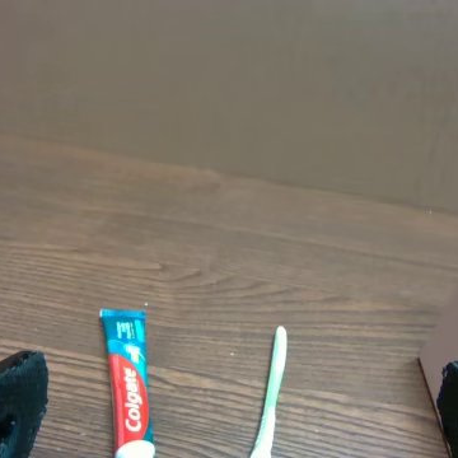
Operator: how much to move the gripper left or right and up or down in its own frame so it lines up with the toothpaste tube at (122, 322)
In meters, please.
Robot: 0.091 meters to the left and 0.130 meters down
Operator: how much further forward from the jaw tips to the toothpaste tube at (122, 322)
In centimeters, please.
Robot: About 18.1 centimeters
